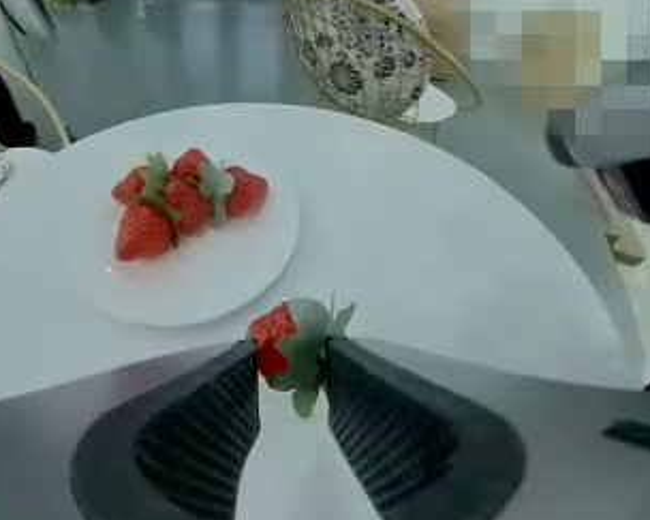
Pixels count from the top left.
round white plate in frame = Yes.
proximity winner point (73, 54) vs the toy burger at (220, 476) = Not visible.
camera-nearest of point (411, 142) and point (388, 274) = Point (388, 274).
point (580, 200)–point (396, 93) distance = 61.6 inches.
